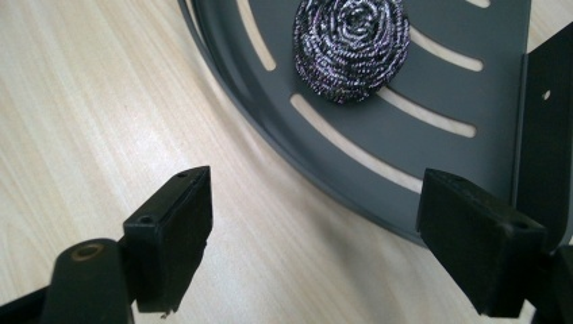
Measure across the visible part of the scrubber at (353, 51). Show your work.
True size ≈ 5.7 cm
Endpoints: (293, 51), (406, 51)
Apparent size = 406 − 293 = 113 px
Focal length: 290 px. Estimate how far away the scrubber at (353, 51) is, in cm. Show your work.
Distance from the camera = focal length × true size ÷ apparent size = 290 × 5.7 ÷ 113 = 14.6 cm
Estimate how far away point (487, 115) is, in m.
0.169
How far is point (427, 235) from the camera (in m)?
0.090
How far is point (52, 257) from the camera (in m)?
0.182
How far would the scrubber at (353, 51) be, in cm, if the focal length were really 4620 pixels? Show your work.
Distance from the camera = focal length × true size ÷ apparent size = 4620 × 5.7 ÷ 113 = 233.0 cm
